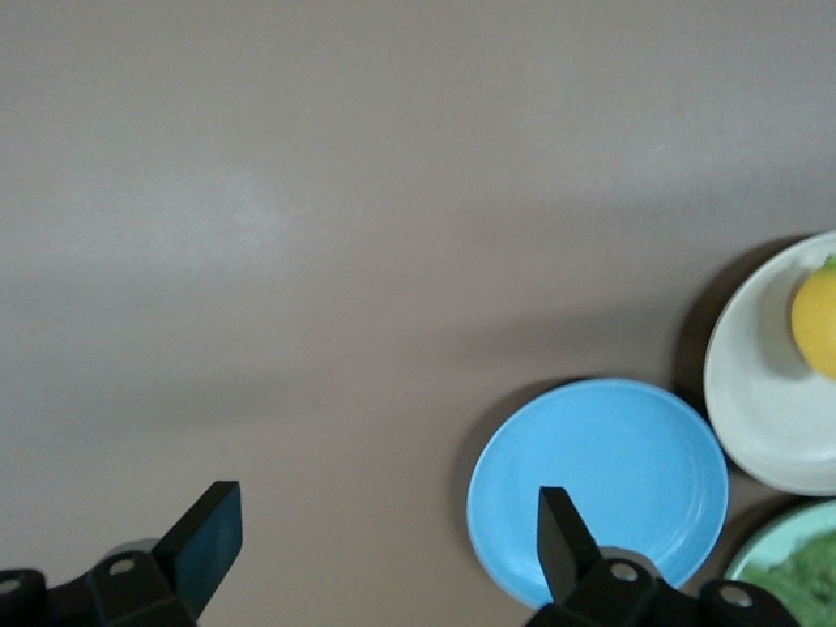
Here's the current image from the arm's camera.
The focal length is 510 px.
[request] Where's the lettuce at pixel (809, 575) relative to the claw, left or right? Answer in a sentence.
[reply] Horizontally, the lettuce at pixel (809, 575) is offset from the gripper to the right.
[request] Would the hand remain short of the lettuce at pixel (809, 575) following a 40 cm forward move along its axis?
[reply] No.
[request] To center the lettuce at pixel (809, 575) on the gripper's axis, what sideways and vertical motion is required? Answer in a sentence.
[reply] The alignment correction needed for the lettuce at pixel (809, 575) in the gripper frame is 32.3 cm right and 16.6 cm down.
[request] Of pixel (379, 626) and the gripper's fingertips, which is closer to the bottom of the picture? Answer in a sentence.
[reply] Pixel (379, 626) is closer to the bottom edge than the gripper's fingertips.
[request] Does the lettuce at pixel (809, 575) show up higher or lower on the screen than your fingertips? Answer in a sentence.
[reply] In the photo, the lettuce at pixel (809, 575) appears lower than the fingertips.
